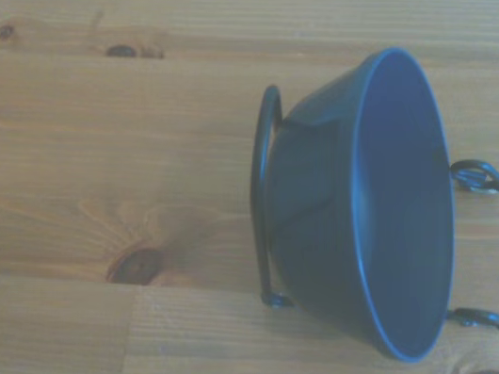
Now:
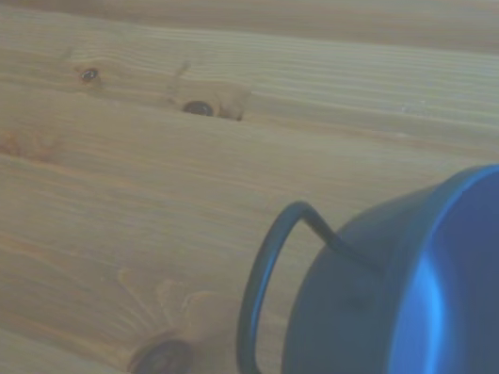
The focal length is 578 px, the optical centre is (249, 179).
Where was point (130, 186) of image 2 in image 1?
[71, 128]
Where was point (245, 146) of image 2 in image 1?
[171, 80]
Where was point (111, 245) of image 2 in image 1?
[65, 182]
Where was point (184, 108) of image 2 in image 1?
[107, 53]
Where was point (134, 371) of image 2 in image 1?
[112, 280]
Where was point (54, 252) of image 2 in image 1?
[10, 196]
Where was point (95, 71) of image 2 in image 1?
[10, 28]
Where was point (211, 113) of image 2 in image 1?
[134, 55]
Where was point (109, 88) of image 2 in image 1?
[29, 42]
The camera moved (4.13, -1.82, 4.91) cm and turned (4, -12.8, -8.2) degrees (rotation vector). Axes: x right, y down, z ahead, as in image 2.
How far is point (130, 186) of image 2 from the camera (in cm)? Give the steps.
Match in image 1: (71, 128)
Lens distortion: small
Corrected for the turn = (71, 128) rotated by (-4, 12.8, 8.2) degrees = (211, 155)
Shift in x = 211 - 130 = 81 px
Pixels from centre = 211 - 249 = -38 px
Depth = (focal length * move right - pixels from centre * move ahead) / shift = (578 * 4.13 - (-38) * 4.91) / 81 = (2387.14 - (-186.58)) / 81 = 2573.72 / 81 = 31.8 cm
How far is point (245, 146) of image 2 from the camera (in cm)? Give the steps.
Match in image 1: (171, 80)
Lens distortion: small
Corrected for the turn = (171, 80) rotated by (-4, 12.8, 8.2) degrees = (312, 121)
Shift in x = 312 - 245 = 67 px
Pixels from centre = 312 - 249 = 63 px
Depth = (focal length * move right - pixels from centre * move ahead) / shift = (578 * 4.13 - 63 * 4.91) / 67 = (2387.14 - 309.33) / 67 = 2077.81 / 67 = 31.0 cm
